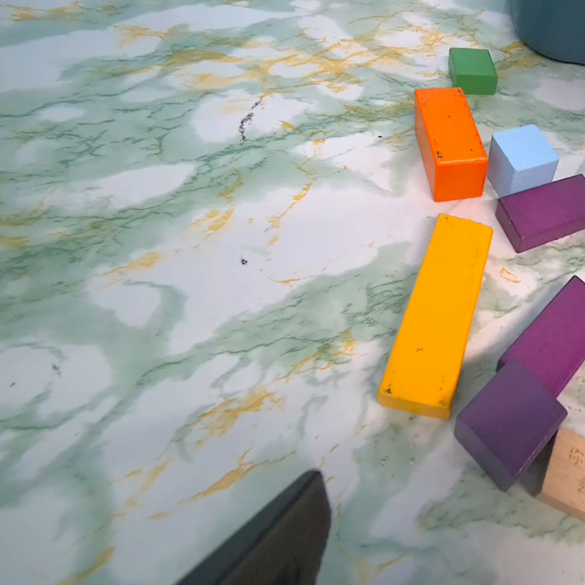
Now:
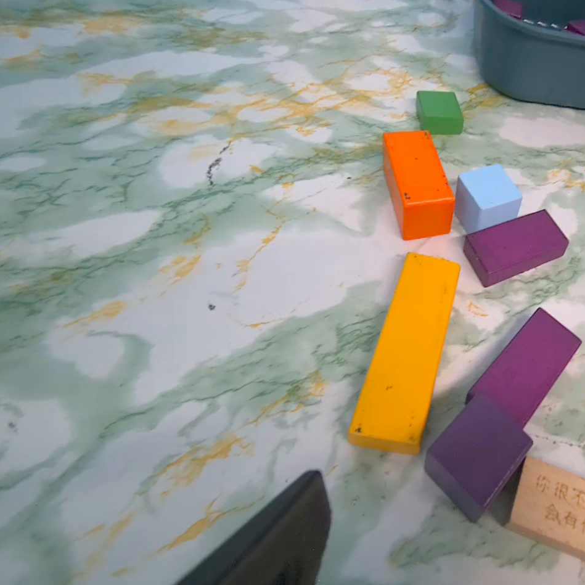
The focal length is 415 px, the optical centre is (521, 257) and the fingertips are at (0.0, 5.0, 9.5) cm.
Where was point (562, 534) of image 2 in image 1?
out of view
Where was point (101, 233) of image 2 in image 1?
[137, 184]
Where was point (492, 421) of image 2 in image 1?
[524, 390]
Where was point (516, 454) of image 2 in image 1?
[549, 424]
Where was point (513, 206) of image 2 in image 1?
[549, 169]
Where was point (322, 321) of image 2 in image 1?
[352, 280]
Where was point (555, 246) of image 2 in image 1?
out of view
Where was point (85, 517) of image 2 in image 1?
[124, 460]
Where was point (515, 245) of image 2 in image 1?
[549, 210]
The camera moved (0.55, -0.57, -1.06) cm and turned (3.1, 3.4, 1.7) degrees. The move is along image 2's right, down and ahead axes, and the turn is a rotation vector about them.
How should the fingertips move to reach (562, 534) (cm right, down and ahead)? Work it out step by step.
Match in image 1: out of view, so can't triangulate
Depth ~ 16.5 cm
Right of the camera ~ 1.6 cm
Down from the camera ~ 10.4 cm
From the fingertips = (right, down, depth) - fingertips = (1.6, 10.4, 16.5) - (0.0, 5.0, 9.5) = (1.6, 5.4, 7.0) cm
Between the fingers? no
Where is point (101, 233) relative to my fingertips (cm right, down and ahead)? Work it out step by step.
Match in image 1: (137, 184)
Lens distortion: small, but non-square pixels can throw off triangulation
Depth ~ 20.6 cm
Right of the camera ~ -21.0 cm
Down from the camera ~ -1.1 cm
From the fingertips = (right, down, depth) - fingertips = (-21.0, -1.1, 20.6) - (0.0, 5.0, 9.5) = (-21.0, -6.1, 11.1) cm
Between the fingers? no
